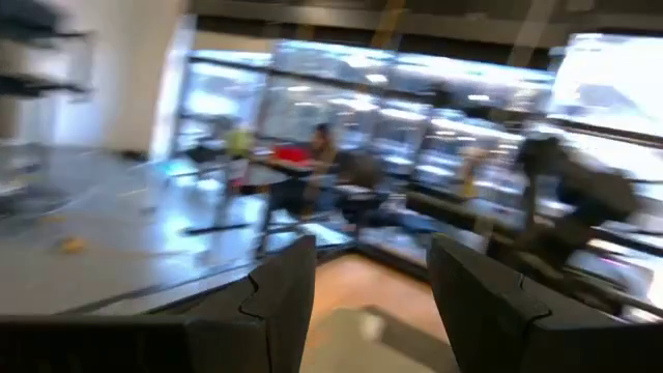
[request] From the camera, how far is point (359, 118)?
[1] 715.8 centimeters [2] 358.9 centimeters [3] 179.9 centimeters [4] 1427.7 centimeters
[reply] 2
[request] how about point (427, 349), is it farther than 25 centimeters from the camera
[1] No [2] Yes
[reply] 2
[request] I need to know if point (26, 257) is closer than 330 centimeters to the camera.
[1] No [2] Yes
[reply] 2
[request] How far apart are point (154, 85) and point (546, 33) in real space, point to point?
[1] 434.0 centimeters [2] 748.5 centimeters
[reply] 1
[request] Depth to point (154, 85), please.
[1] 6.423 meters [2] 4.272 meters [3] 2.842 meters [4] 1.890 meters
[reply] 2
